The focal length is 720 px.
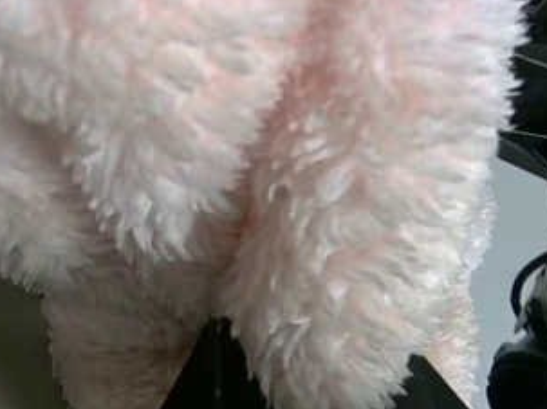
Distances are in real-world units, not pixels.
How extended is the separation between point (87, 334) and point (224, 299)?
0.033 m

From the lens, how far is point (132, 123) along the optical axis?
6.2cm

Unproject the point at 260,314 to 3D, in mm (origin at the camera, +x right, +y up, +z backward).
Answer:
(-1, -10, -66)

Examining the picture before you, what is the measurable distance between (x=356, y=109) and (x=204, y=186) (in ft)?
0.050

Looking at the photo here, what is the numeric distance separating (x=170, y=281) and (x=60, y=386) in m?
0.046

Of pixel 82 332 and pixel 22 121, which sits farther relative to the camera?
pixel 82 332

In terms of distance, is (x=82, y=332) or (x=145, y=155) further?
(x=82, y=332)

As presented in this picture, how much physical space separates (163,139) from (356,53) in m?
0.018

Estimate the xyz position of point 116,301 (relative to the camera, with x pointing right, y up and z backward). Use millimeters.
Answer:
(-19, -12, -84)

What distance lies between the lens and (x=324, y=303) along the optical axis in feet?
0.210

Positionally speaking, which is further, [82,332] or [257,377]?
[82,332]

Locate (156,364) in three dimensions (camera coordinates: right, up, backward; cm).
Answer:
(-1.6, -2.2, -9.4)

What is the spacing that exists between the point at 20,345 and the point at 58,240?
0.036 meters

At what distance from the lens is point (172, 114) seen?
61 millimetres

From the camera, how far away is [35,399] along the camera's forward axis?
107 mm

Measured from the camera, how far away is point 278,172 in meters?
0.064

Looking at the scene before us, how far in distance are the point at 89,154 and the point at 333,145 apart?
22 millimetres

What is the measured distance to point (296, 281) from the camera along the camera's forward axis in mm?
64

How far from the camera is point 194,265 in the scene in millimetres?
72

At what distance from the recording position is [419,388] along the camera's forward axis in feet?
0.223

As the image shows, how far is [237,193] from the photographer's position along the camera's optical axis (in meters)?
0.067
